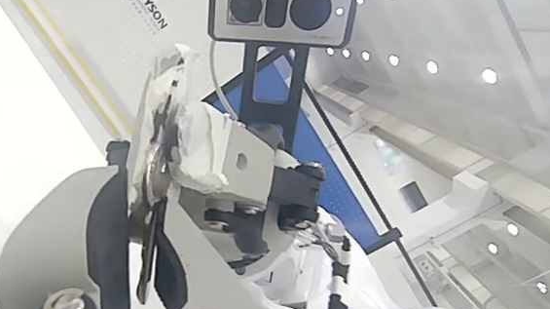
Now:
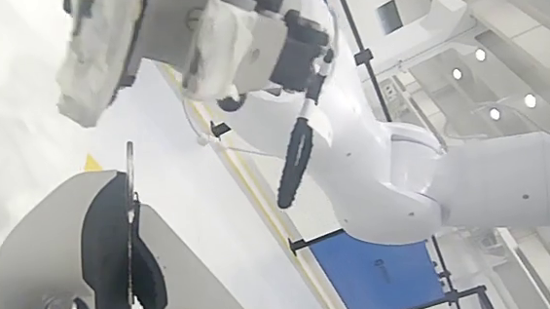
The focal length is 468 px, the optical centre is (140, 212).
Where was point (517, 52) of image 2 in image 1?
[549, 225]
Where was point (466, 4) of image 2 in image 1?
[487, 183]
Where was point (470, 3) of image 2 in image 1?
[491, 181]
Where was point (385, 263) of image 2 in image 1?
out of view
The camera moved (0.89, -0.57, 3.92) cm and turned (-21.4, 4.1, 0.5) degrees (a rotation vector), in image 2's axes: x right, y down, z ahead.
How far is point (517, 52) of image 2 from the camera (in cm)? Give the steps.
Same point in image 1: (549, 225)
Lens distortion: too large to triangulate
Depth ~ 525.0 cm
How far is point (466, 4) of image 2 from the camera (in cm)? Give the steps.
Same point in image 1: (487, 183)
Lens distortion: too large to triangulate
Depth ~ 556.6 cm
